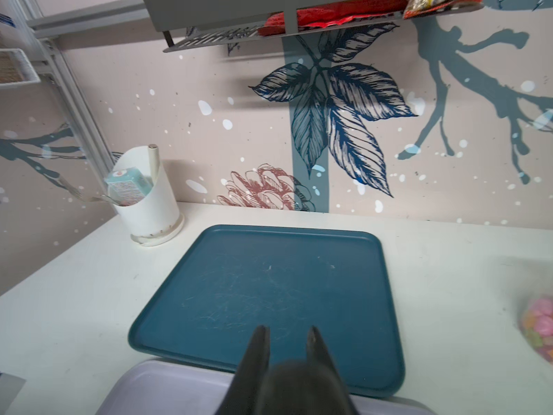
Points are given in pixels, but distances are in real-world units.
What distance separates the spot at pixel (62, 129) from the spot at pixel (65, 388)? 56 centimetres
What distance separates the spot at pixel (268, 81) from the spot at pixel (308, 386)? 50 centimetres
What distance separates the spot at pixel (271, 306) from the spot at pixel (163, 302)? 18 centimetres
Can you see whether the spot at pixel (268, 81) or the spot at pixel (163, 302) is farther from the camera? The spot at pixel (268, 81)
In terms of distance from the camera, by what margin does the spot at pixel (62, 129) exceed the spot at pixel (65, 388)? 29 centimetres
Could you check which is nearer to the camera, the spot at pixel (271, 306) or the spot at pixel (308, 386)? The spot at pixel (308, 386)
